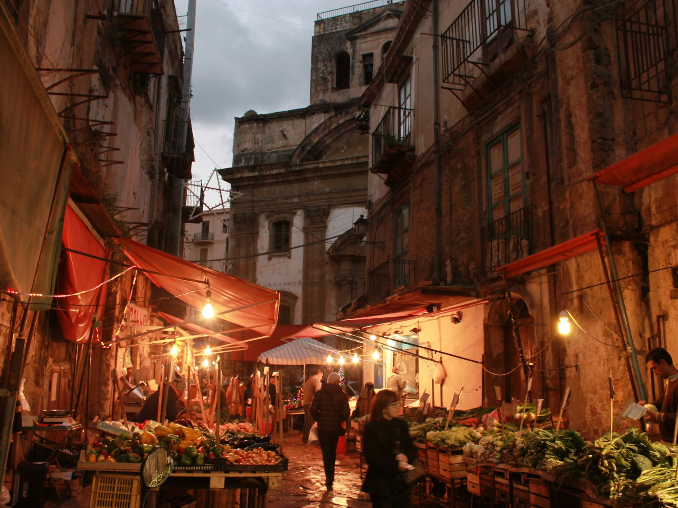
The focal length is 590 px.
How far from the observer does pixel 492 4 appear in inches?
443

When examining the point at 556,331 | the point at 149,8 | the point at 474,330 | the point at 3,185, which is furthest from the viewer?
the point at 149,8

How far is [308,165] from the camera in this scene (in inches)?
1116

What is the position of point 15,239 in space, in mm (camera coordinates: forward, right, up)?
(3097, -1685, 74)

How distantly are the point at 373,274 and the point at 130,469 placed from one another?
1224 cm

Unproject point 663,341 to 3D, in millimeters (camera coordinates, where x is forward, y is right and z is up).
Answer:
(6660, 3745, -1009)

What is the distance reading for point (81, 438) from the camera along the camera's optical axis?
29.0ft

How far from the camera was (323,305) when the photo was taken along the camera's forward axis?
2729cm

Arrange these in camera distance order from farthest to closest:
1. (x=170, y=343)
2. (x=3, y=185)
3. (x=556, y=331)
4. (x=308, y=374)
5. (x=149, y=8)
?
(x=308, y=374)
(x=170, y=343)
(x=149, y=8)
(x=556, y=331)
(x=3, y=185)

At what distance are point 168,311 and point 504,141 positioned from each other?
13239mm

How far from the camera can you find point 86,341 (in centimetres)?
913

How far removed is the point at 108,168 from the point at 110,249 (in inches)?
95.9

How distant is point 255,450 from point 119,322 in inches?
191

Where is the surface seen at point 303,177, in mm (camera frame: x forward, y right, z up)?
(28773, -1745, 3749)

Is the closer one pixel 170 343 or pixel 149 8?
pixel 149 8

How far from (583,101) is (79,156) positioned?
6.90 meters

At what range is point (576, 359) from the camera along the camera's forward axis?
788cm

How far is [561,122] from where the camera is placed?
332 inches

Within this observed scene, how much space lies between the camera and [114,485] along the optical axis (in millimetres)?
5505

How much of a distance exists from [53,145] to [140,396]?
328 inches

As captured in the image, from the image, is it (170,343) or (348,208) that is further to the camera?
(348,208)

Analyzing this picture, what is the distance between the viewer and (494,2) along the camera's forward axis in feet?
36.7

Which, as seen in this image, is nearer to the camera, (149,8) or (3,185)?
(3,185)
